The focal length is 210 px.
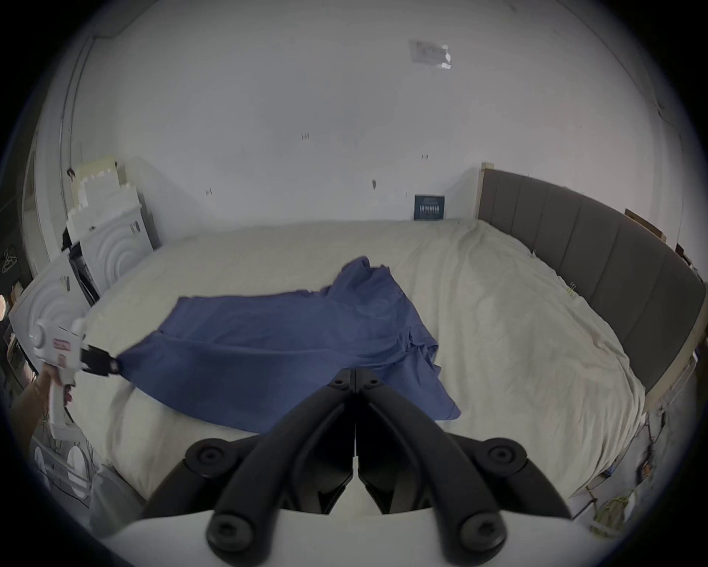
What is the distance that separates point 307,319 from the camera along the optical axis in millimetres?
426

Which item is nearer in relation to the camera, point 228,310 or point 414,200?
point 228,310

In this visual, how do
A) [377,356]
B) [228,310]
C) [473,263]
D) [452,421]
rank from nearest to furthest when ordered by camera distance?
1. [452,421]
2. [377,356]
3. [228,310]
4. [473,263]

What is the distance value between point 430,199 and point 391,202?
0.722 feet

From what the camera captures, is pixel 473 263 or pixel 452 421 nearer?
pixel 452 421

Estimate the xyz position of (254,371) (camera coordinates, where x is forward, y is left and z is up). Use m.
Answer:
(0.319, 0.172, -0.153)

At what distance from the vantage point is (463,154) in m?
0.899

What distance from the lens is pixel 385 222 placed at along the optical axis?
3.279 ft

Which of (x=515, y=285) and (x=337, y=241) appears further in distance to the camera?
(x=337, y=241)

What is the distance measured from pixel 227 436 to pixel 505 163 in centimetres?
158.1

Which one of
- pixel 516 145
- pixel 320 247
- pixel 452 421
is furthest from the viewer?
pixel 516 145

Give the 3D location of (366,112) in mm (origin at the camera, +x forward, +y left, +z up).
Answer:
(814, -63, 847)

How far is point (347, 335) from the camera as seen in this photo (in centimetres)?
38.7

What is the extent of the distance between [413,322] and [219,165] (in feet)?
4.214

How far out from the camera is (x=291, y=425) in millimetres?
60

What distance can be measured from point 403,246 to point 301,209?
0.663 meters

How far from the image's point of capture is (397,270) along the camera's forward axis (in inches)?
22.16

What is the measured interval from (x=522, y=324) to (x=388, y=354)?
313 millimetres

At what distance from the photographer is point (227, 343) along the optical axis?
36.9 centimetres

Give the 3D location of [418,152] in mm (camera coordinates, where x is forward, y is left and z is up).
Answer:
(920, -336, 681)

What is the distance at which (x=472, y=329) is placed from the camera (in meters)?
0.372

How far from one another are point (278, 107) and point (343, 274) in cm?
98.8

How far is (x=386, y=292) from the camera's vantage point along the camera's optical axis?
47.0cm
